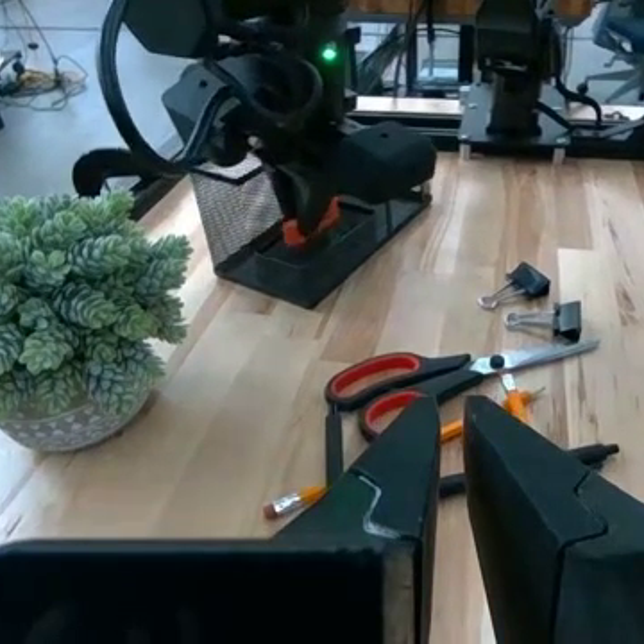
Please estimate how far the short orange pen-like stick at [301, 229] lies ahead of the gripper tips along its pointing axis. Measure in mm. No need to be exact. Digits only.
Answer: 381
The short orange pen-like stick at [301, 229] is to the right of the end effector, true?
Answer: no
